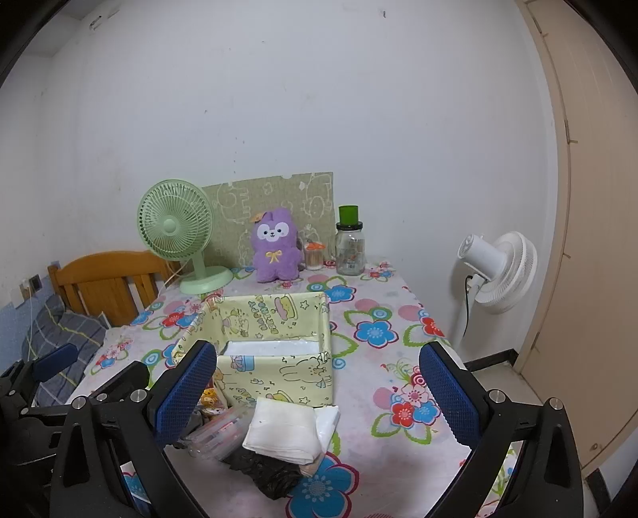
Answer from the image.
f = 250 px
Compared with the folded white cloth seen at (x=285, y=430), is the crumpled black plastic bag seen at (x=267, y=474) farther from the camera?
no
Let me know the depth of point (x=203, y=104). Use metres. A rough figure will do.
around 0.60 m
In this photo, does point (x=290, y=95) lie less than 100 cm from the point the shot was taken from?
yes
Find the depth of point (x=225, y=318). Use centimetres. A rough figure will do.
around 41 cm
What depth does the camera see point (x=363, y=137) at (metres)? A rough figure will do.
around 0.67 m
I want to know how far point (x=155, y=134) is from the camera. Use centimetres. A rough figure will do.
around 62 cm
